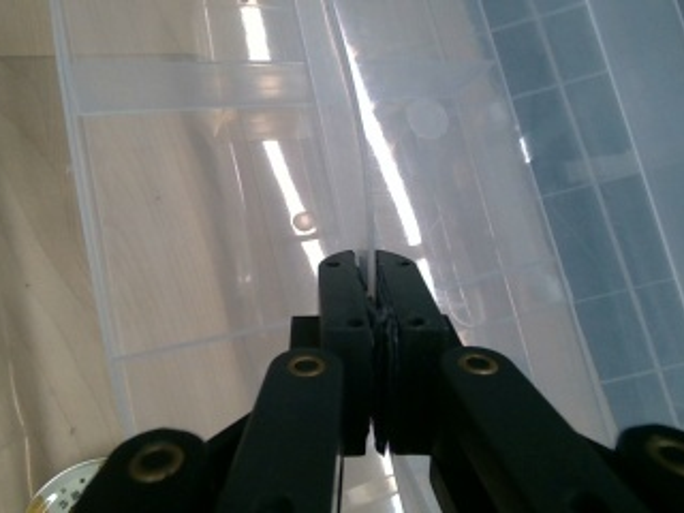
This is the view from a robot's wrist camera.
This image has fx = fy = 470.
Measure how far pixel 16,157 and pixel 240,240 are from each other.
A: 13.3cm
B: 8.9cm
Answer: A
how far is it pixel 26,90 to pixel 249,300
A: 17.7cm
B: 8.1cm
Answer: A
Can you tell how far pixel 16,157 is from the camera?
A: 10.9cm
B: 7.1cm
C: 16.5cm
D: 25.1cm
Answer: D
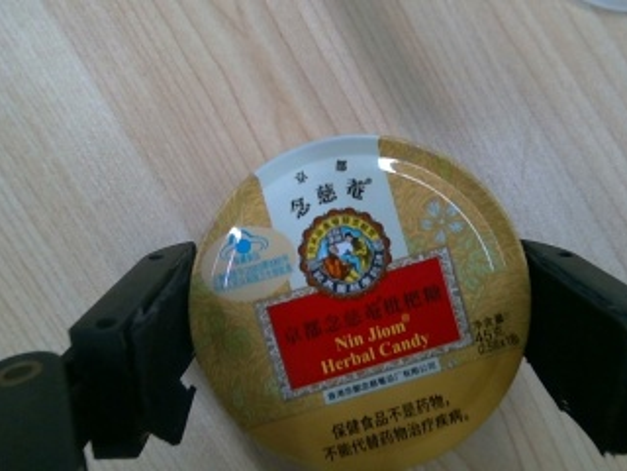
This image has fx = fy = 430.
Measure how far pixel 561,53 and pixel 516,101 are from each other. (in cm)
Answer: 1.6cm
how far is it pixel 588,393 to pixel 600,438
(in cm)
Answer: 0.7cm
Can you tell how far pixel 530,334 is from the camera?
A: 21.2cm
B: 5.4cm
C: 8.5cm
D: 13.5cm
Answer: C
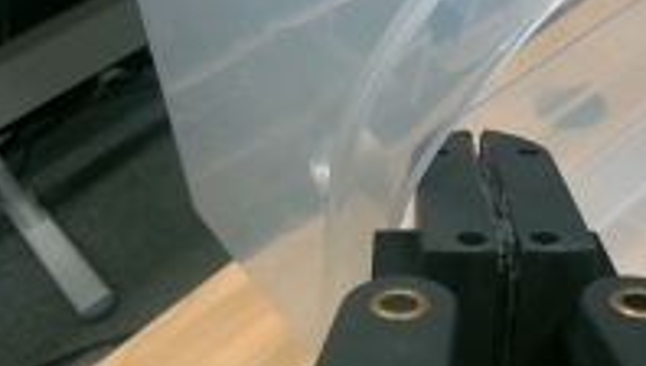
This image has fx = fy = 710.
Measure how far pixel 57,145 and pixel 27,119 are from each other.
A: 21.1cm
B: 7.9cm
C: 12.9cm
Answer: C
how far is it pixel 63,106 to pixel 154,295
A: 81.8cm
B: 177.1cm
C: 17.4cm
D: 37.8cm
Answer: A
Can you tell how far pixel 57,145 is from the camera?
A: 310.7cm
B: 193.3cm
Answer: B
